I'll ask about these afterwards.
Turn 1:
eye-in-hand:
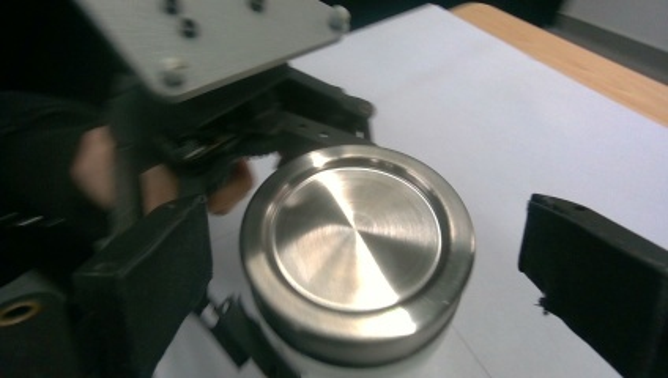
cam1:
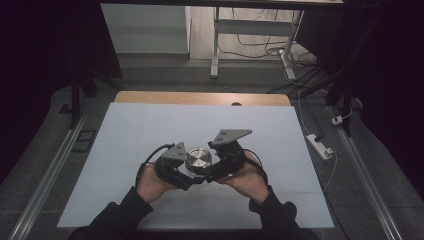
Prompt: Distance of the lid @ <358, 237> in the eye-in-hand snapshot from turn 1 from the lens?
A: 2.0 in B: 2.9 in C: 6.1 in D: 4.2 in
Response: D

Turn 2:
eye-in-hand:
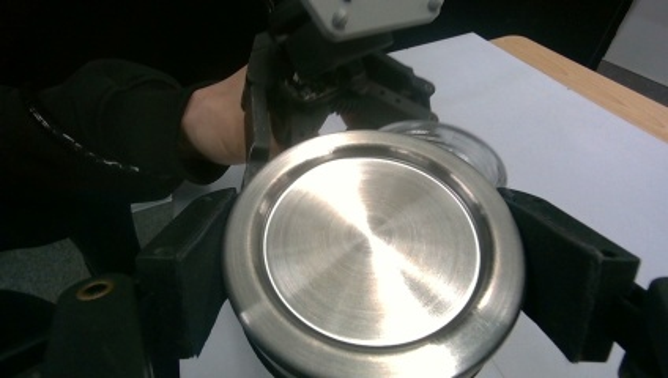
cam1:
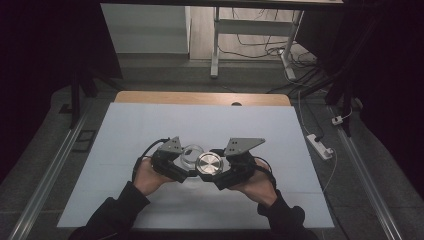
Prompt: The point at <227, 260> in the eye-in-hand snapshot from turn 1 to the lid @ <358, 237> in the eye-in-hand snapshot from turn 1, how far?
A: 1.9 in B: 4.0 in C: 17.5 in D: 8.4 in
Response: D

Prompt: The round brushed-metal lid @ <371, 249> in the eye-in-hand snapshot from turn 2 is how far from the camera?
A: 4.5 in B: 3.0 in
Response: B

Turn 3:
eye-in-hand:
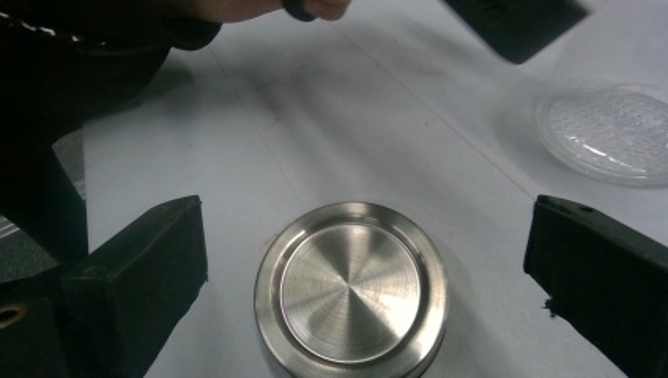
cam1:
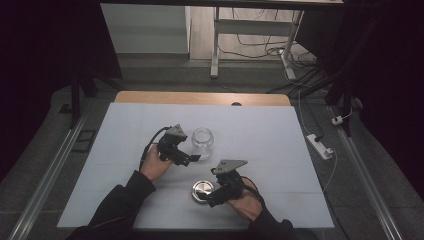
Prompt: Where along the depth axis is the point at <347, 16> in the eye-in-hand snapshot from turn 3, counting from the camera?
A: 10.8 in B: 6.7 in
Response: A

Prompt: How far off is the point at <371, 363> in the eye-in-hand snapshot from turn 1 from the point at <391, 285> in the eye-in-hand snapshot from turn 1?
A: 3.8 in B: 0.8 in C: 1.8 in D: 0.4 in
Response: B

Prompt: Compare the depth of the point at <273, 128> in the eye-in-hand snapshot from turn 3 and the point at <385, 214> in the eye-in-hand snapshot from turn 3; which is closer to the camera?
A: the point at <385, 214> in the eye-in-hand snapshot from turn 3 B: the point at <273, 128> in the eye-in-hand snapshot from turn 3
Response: A

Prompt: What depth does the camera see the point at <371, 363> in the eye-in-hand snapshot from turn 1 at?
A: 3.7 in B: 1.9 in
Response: A

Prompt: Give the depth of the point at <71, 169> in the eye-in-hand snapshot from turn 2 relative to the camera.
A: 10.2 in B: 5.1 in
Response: A

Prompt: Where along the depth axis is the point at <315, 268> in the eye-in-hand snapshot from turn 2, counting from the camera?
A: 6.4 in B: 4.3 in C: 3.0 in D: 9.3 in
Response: C

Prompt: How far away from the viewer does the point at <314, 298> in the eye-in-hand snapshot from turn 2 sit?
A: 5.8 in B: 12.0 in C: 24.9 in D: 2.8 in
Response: D

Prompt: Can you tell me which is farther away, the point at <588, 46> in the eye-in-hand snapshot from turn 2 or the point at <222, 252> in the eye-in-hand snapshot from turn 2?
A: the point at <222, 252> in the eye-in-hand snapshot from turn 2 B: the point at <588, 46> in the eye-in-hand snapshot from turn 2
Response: B

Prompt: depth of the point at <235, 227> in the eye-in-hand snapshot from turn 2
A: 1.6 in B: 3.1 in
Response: B

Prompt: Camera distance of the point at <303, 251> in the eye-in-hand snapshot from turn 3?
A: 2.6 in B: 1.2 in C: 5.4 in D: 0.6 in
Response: C

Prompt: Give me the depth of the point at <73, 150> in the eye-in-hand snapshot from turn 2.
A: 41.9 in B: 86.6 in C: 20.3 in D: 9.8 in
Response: D

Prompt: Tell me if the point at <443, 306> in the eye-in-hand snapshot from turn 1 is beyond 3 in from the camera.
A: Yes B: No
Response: A

